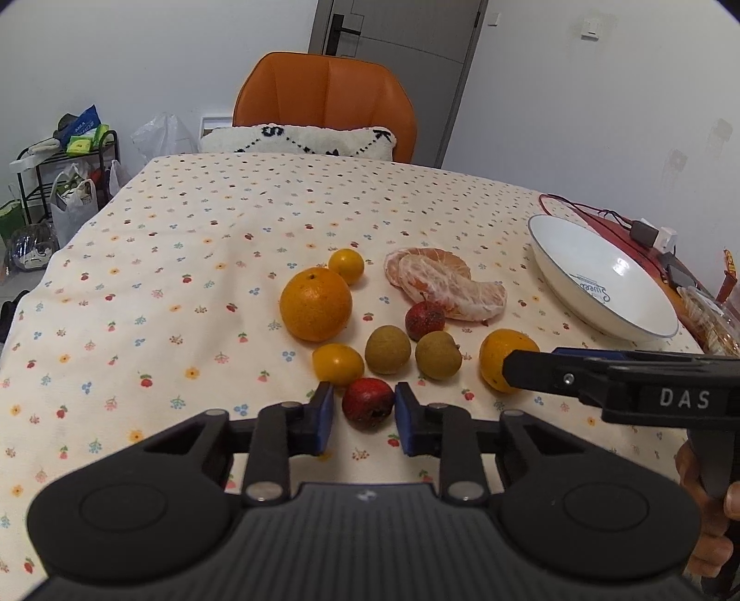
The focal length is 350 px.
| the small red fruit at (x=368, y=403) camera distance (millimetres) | 153 |
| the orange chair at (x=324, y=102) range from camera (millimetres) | 789 |
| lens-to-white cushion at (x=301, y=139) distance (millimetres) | 698 |
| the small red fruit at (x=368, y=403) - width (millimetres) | 25 |
